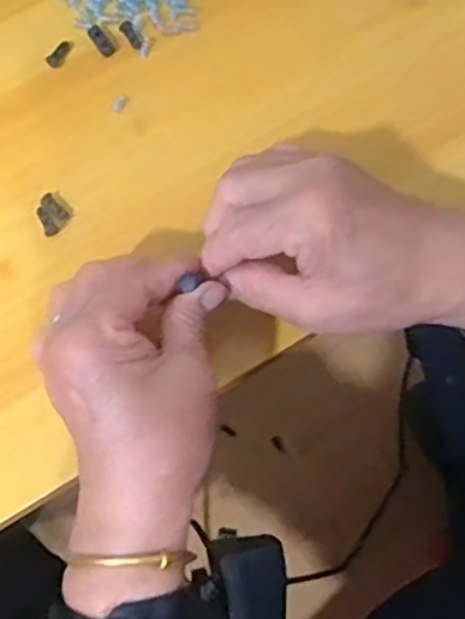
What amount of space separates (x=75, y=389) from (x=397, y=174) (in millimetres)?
207

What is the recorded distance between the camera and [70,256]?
36.0 centimetres

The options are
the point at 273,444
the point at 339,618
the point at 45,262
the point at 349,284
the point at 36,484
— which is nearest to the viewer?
the point at 349,284

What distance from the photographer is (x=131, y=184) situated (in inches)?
14.61

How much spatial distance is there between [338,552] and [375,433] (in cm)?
13.3

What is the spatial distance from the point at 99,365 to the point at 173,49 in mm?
212

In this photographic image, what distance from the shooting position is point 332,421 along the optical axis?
81.0cm

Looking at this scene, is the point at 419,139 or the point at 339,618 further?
the point at 339,618

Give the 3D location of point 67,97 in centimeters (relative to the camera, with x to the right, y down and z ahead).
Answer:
(-8.8, -11.3, 38.7)

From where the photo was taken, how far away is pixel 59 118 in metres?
0.38

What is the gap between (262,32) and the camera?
40.2 cm

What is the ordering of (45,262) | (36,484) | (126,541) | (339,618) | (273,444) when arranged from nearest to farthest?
(126,541)
(36,484)
(45,262)
(339,618)
(273,444)

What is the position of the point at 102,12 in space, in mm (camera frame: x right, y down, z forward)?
(-72, -163, 401)

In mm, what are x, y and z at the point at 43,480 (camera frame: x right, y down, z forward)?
(-86, 78, 326)

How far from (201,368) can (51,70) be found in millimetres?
208

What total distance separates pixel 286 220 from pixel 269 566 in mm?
138

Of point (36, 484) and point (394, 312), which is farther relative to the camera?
point (36, 484)

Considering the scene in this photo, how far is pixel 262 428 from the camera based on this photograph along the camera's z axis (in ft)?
2.64

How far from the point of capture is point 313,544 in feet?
2.56

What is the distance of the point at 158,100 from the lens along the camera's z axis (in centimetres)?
38.9

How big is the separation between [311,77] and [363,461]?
51.4cm

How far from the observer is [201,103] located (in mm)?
390

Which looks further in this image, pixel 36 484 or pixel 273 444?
pixel 273 444
